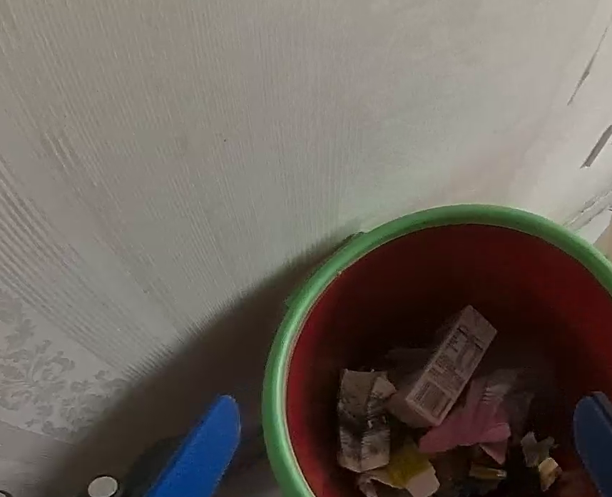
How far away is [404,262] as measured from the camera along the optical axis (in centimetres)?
30.9

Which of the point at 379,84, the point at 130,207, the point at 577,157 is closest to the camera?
the point at 130,207

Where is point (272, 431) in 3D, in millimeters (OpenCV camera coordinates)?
(-21, 97, 222)

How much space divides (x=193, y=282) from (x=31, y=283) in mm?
98

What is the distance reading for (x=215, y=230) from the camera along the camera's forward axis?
0.23m

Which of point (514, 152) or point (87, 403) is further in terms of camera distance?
point (514, 152)

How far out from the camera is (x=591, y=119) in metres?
0.41

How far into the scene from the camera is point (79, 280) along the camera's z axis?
0.620 ft

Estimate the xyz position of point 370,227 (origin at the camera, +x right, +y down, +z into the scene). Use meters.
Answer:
(0.047, -0.015, 0.318)

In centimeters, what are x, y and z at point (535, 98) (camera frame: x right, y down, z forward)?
(17.6, -12.4, 30.1)

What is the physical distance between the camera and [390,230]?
282 millimetres

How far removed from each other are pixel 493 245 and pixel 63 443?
0.36 metres

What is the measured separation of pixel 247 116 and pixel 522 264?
0.22 meters

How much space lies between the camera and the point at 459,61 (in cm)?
22.1

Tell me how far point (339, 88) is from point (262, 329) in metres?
0.21

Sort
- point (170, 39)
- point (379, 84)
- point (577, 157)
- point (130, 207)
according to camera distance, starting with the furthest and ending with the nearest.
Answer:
point (577, 157) > point (379, 84) > point (130, 207) > point (170, 39)

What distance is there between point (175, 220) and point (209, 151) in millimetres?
39

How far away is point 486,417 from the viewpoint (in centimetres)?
29.6

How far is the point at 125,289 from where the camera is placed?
0.21m

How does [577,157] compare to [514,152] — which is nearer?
[514,152]

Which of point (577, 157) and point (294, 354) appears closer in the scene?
point (294, 354)

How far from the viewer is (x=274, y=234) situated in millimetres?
257

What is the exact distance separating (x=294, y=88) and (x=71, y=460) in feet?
1.10
